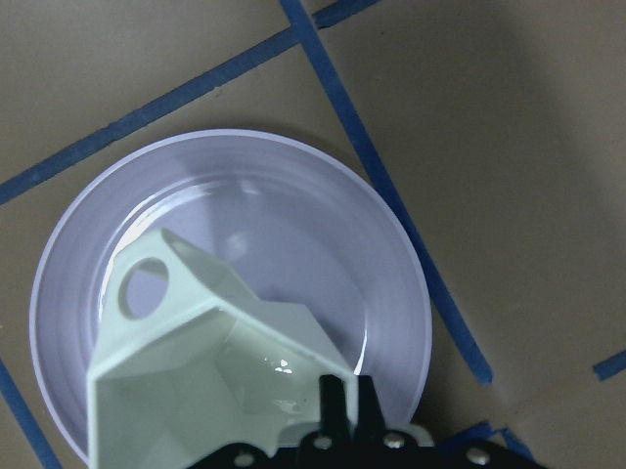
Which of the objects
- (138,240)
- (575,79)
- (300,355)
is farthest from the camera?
(575,79)

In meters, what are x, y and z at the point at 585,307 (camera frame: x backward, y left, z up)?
(-0.244, -0.145, -0.040)

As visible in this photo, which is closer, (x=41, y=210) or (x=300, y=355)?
(x=300, y=355)

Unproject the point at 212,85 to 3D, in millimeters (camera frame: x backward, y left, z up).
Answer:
(-238, 55, 78)

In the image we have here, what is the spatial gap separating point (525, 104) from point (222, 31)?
0.164m

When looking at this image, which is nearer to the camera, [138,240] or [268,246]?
[138,240]

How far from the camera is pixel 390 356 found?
9.43 inches

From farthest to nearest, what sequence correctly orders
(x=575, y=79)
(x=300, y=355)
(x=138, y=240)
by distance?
(x=575, y=79), (x=138, y=240), (x=300, y=355)

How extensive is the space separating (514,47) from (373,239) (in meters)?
0.125

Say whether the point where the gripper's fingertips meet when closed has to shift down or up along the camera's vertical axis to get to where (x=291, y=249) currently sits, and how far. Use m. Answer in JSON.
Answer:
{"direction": "up", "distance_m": 0.050}

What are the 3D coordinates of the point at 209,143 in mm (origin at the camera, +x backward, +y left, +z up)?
(-226, 54, 45)

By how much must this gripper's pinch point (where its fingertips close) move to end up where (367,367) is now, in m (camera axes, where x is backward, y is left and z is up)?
(-0.083, -0.015, -0.014)

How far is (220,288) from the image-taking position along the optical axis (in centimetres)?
18.6

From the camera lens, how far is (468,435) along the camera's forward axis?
24.9 centimetres

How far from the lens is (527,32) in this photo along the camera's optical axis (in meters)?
0.235

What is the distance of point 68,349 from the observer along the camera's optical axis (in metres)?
0.237

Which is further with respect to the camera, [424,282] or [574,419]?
[574,419]

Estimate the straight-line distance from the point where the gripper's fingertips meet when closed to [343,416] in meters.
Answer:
0.033

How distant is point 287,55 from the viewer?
237 millimetres

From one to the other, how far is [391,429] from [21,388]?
0.231 metres

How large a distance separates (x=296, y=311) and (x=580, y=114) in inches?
7.10

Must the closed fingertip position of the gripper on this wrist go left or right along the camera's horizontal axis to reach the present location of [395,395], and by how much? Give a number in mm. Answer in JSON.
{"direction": "right", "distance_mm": 29}

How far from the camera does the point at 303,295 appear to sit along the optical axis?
243 mm

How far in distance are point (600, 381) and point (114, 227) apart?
0.899 ft

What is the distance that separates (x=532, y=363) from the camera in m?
0.246

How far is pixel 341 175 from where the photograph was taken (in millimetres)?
226

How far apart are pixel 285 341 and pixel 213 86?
145 mm
